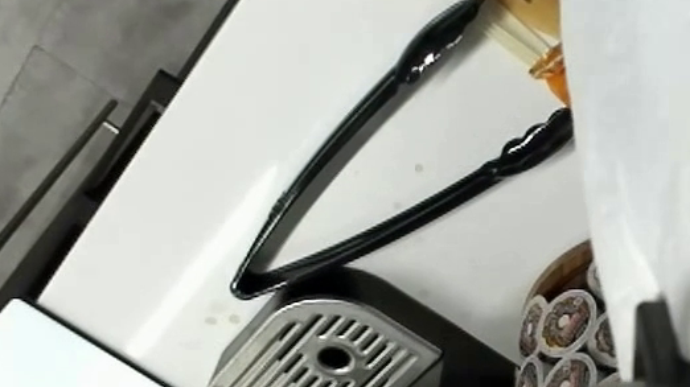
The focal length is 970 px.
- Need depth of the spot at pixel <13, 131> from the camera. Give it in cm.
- Maybe 181.3 cm.
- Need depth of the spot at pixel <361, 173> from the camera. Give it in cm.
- Maybe 69.7 cm.
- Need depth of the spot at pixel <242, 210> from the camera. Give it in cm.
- Maybe 73.6 cm.
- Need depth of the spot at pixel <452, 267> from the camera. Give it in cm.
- Maybe 73.2 cm.
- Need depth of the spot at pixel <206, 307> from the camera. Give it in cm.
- Maybe 79.2 cm.
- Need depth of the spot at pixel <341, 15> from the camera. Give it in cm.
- Maybe 63.8 cm.
